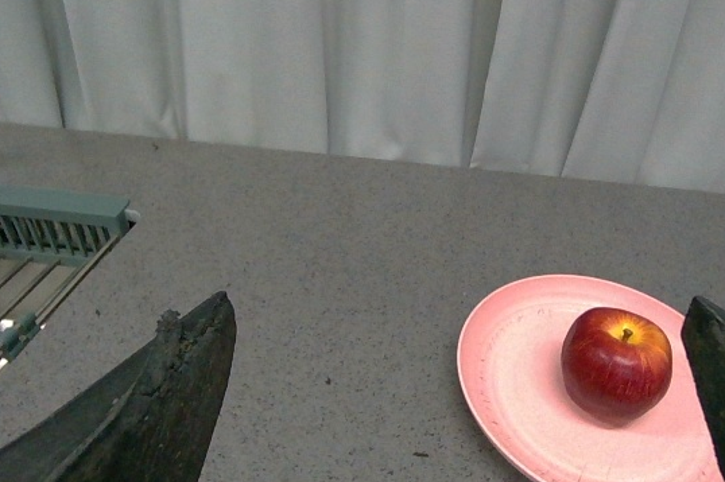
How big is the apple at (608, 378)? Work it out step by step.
True size ≈ 8.2 cm
Edge pixels: (590, 415), (640, 316)
Size in the image = √((640 - 590)² + (415 - 316)²) = 111 px
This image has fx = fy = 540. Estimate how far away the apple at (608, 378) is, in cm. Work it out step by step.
Depth = focal length × true size / size in the image = 540 × 8.2 / 111 = 39.9 cm
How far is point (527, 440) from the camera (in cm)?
39.2
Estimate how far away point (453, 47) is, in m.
0.66
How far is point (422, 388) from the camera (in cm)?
43.2
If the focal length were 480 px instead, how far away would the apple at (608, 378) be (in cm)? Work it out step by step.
Depth = focal length × true size / size in the image = 480 × 8.2 / 111 = 35.5 cm
